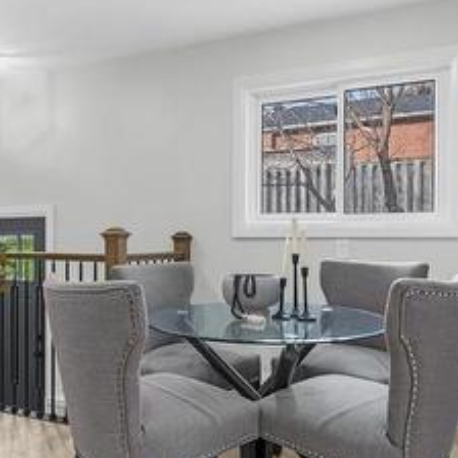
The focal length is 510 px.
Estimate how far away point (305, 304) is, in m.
2.174
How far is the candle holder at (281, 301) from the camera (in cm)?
218.0
